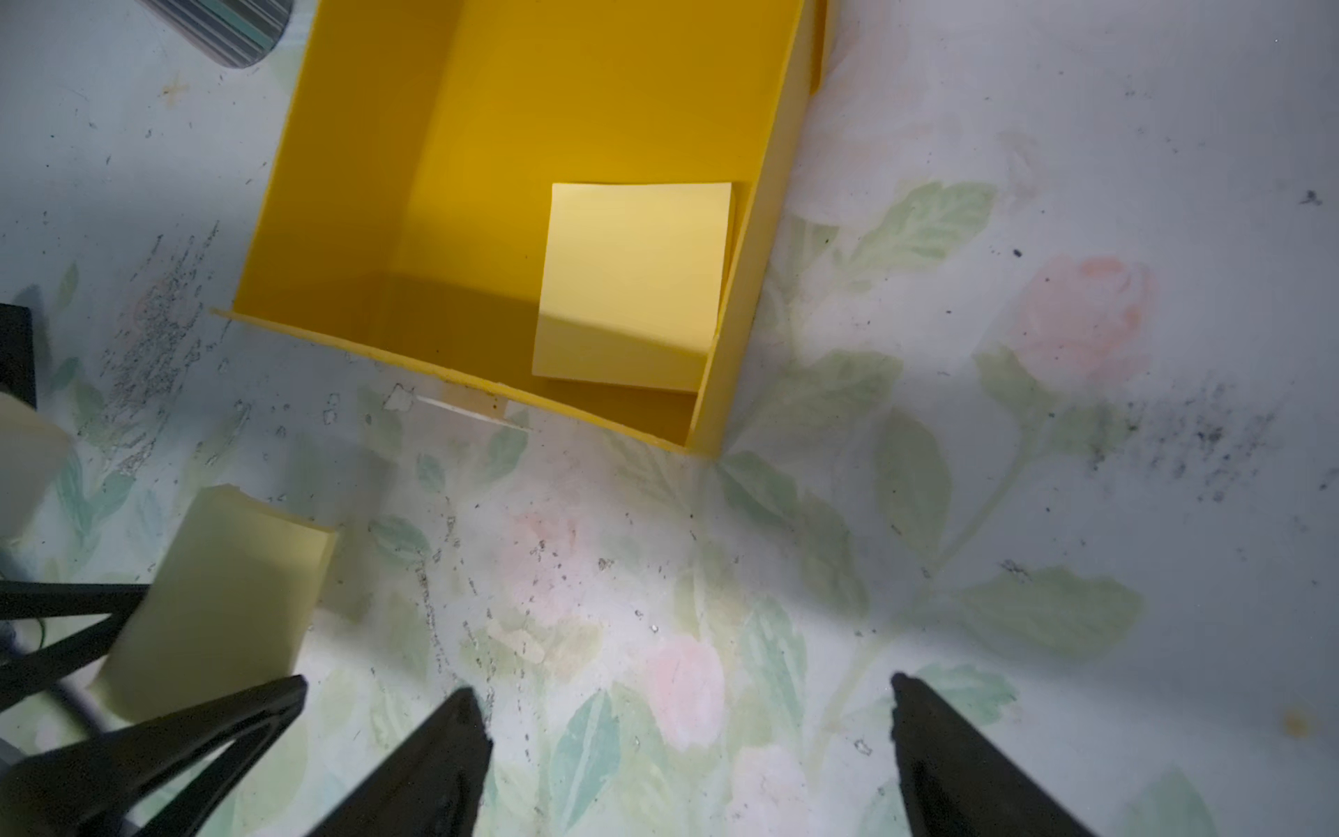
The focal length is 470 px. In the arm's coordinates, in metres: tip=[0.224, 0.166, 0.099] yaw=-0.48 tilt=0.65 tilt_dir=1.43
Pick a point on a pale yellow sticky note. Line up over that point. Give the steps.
Pale yellow sticky note: at (634, 257)
Going straight down, the gripper lands at: (748, 612)
Error right in the image ~ -0.042 m
Error up in the image ~ 0.131 m
Image right, in the arm's axes = (cos(yaw), sin(yaw)) = (cos(-0.48), sin(-0.48)) = (0.887, -0.462)
Image up, in the arm's axes = (-sin(yaw), cos(yaw)) = (0.462, 0.887)
Move = error right * image right + error up * image up = -0.042 * (0.887, -0.462) + 0.131 * (0.462, 0.887) = (0.023, 0.136) m
Target = tip + move = (0.224, 0.166) + (0.023, 0.136) = (0.247, 0.302) m
Length of the move = sqrt(0.023**2 + 0.136**2) = 0.138 m
Lined up already (within 0.02 m)? 0.138 >= 0.02, so no
